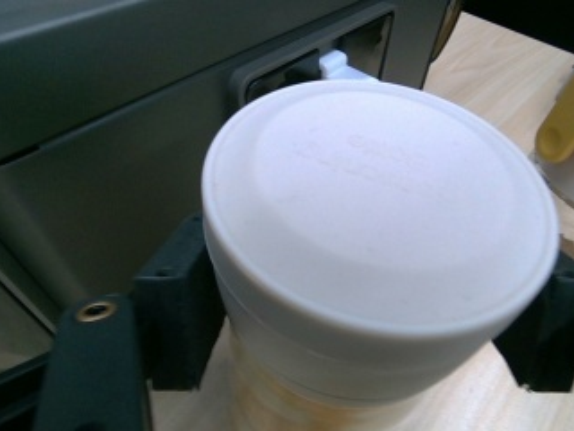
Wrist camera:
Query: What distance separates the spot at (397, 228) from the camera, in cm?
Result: 6.0 cm
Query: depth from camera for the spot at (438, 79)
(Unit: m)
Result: 0.337 m
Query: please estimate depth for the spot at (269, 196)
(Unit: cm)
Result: 6.4 cm
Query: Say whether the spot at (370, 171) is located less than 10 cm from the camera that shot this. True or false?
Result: True
